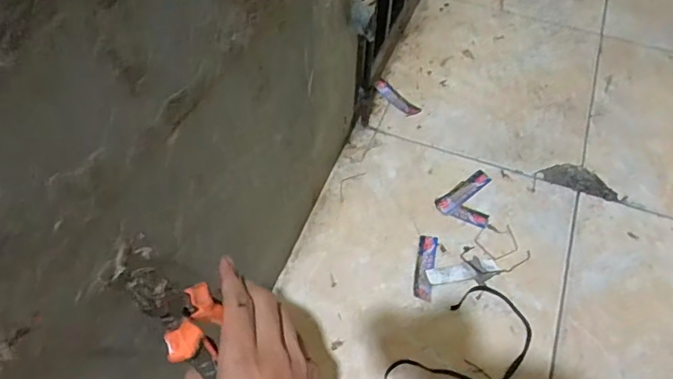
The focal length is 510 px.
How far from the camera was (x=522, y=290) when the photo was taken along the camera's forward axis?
630 millimetres

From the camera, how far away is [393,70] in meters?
0.894

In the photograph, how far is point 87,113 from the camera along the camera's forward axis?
0.808ft

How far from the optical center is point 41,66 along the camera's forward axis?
212 mm

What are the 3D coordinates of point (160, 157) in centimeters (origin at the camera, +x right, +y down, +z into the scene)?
(-10.9, -1.9, 31.6)

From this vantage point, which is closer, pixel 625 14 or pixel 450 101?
pixel 450 101

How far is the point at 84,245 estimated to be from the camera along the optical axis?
0.272 meters

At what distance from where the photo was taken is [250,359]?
13.16 inches

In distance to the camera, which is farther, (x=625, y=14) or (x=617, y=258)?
(x=625, y=14)

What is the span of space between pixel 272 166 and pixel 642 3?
98.7cm

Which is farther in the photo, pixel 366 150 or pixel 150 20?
pixel 366 150

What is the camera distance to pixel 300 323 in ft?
2.007

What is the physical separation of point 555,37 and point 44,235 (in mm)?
950

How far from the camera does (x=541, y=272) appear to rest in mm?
651

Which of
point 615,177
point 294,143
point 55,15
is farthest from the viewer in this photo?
point 615,177

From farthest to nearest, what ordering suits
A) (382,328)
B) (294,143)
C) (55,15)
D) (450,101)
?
1. (450,101)
2. (382,328)
3. (294,143)
4. (55,15)

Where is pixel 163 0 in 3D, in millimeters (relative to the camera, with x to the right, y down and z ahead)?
(-90, -98, 268)

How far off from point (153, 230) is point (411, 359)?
14.39 inches

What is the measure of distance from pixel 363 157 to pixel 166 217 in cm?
46.3

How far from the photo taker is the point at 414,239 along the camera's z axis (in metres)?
0.683

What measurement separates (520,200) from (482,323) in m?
0.203

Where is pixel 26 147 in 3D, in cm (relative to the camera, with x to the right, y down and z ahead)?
(-13.1, -1.8, 21.6)

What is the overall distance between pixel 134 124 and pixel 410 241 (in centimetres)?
46.5
